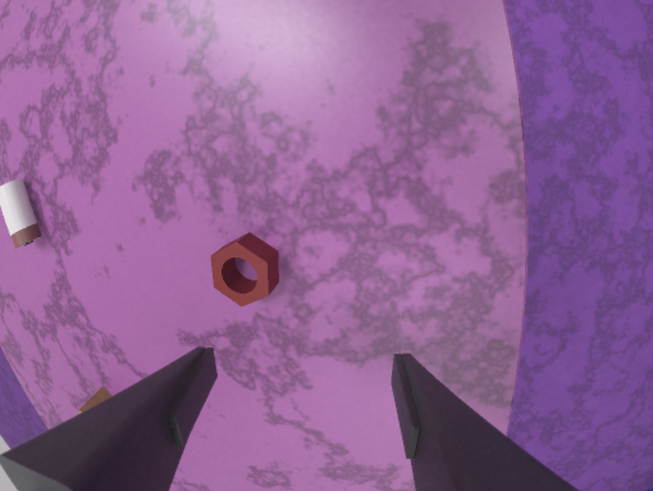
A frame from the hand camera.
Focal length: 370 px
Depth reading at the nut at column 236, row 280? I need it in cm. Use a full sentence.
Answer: Looking through the camera, the nut at column 236, row 280 is about 19.7 centimetres away.
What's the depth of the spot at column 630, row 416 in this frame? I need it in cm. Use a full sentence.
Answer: The distance between the camera and the spot at column 630, row 416 comes out to 99.3 centimetres.
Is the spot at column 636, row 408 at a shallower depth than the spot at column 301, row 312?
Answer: Nope
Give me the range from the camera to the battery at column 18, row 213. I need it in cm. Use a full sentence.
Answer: The battery at column 18, row 213 has a depth from the camera of 21.1 centimetres.
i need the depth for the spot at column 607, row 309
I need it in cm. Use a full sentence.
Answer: The spot at column 607, row 309 lies at roughly 89.1 centimetres from the camera.
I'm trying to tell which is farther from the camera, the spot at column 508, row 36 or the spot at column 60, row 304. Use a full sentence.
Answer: When the spot at column 508, row 36 and the spot at column 60, row 304 are compared by camera distance, the farther is the spot at column 60, row 304.
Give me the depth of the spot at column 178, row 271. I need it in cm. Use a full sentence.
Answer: Relative to the camera, the spot at column 178, row 271 sits at a depth of 21.4 centimetres.
